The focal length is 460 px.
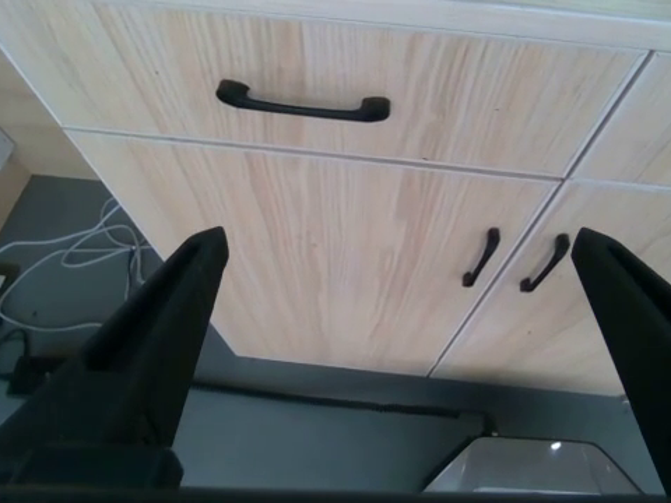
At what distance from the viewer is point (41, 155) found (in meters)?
1.21

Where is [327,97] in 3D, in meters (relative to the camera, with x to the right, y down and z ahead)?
(-0.005, -0.114, 0.349)

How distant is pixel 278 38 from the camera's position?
0.31 metres

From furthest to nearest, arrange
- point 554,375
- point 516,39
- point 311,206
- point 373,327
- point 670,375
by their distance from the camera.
point 554,375 → point 373,327 → point 311,206 → point 516,39 → point 670,375

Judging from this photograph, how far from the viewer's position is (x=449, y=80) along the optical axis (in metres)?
0.32

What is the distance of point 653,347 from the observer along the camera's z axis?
9.2 centimetres

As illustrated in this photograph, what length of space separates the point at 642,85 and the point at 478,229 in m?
0.21

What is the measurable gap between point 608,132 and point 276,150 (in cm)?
26.5

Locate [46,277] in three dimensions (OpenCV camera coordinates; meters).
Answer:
(-0.674, 0.062, 1.150)

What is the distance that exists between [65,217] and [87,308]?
10.33 inches

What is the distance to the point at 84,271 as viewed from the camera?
1.15 m

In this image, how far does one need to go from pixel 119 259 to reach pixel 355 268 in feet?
2.60

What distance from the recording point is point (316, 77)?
334 millimetres

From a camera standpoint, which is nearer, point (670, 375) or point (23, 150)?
point (670, 375)

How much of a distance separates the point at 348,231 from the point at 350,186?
0.08 m

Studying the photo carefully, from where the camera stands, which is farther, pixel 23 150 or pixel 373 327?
pixel 23 150

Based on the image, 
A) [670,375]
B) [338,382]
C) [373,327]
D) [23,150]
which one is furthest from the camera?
[23,150]

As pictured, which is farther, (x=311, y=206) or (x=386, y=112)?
(x=311, y=206)

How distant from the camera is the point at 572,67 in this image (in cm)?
29.4

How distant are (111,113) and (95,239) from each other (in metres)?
0.89

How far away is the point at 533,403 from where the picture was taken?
1.03 m

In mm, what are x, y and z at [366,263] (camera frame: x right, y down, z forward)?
(40, 15, 575)

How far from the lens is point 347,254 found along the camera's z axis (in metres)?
0.56
